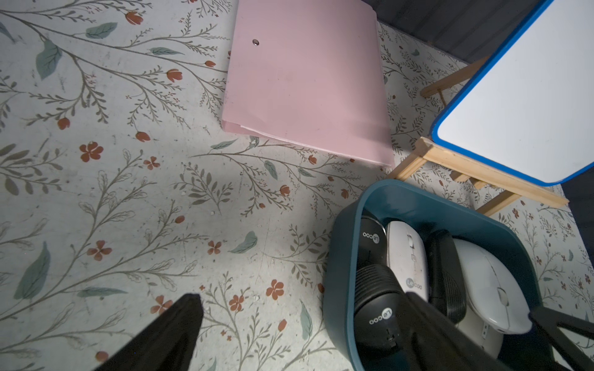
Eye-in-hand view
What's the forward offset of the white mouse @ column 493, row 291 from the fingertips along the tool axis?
7.6 centimetres

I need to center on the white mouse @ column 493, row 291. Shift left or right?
right

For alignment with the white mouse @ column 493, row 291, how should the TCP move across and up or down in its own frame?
19.5 centimetres to the right, then 9.2 centimetres down

